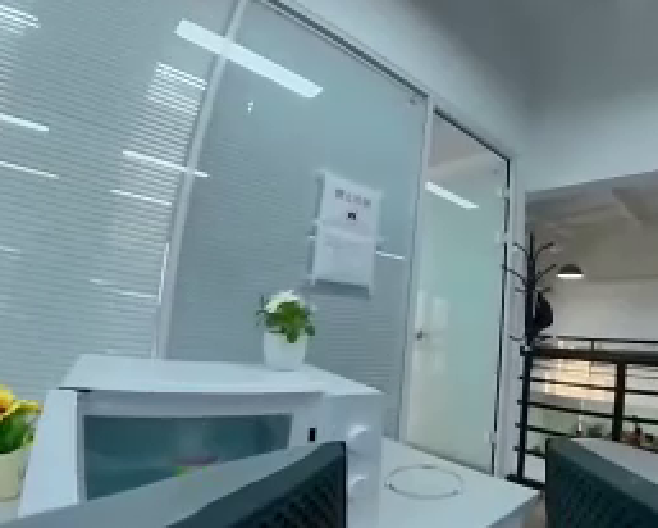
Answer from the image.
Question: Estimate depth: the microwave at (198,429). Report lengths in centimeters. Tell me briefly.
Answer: Measured from the camera, the microwave at (198,429) is 56cm away.

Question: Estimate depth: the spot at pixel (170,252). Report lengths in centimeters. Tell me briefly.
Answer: Measured from the camera, the spot at pixel (170,252) is 138cm away.

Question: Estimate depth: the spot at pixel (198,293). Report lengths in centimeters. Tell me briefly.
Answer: Measured from the camera, the spot at pixel (198,293) is 144cm away.

